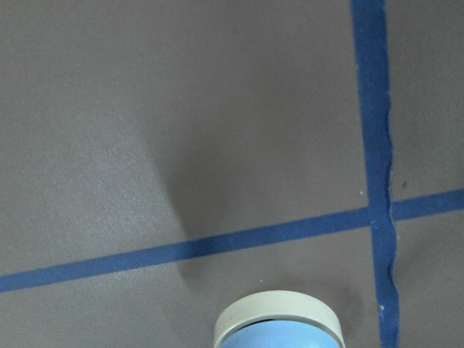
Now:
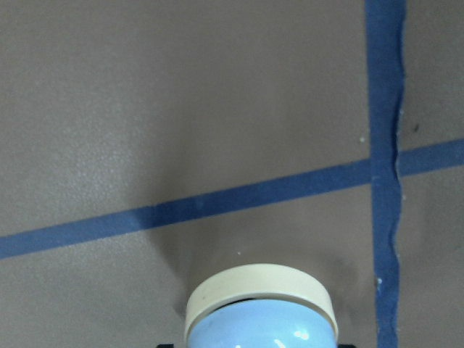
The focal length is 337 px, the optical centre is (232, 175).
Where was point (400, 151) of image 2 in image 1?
[392, 201]
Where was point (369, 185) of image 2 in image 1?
[368, 228]
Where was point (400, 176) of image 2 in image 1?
[394, 221]
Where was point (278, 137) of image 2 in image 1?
[294, 189]
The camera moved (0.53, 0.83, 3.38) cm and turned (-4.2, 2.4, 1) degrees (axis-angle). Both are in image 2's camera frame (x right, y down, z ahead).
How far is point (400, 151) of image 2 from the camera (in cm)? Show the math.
Match in image 1: (392, 201)
Lens distortion: small
Without the rotation = (392, 201) rotated by (4.2, -2.4, -1) degrees = (375, 173)
Parallax in x = 375 - 400 = -25 px
Pixels from centre = 375 - 232 = 143 px
Depth = (focal length * move right - pixels from centre * move ahead) / parallax = (337 * 0.53 - 143 * 3.38) / (-25) = (178.61 - 483.34) / (-25) = -304.73 / (-25) = 12.2 cm
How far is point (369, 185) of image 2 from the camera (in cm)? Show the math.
Match in image 1: (368, 228)
Lens distortion: small
Without the rotation = (368, 228) rotated by (4.2, -2.4, -1) degrees = (351, 200)
Parallax in x = 351 - 369 = -18 px
Pixels from centre = 351 - 232 = 119 px
Depth = (focal length * move right - pixels from centre * move ahead) / parallax = (337 * 0.53 - 119 * 3.38) / (-18) = (178.61 - 402.22) / (-18) = -223.61 / (-18) = 12.4 cm
